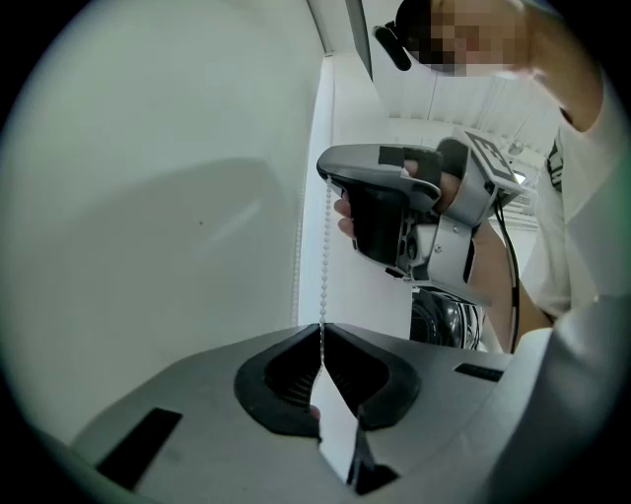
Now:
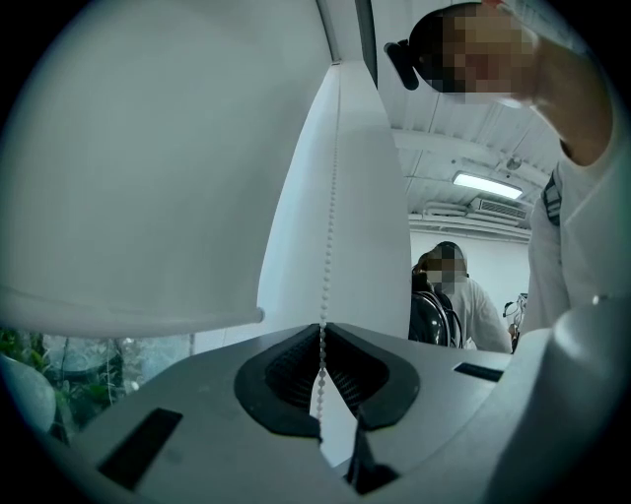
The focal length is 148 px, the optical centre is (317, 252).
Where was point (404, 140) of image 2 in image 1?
[403, 128]
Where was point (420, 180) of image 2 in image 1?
hidden
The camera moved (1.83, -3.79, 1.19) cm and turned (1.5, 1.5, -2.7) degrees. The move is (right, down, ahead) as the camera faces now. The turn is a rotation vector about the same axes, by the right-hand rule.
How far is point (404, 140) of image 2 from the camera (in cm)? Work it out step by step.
In image 1: (403, 128)
Lens distortion: too large to triangulate
Depth by eye ≈ 114.4 cm
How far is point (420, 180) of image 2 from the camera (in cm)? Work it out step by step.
In image 1: hidden, so can't triangulate
Depth by eye ≈ 169.1 cm
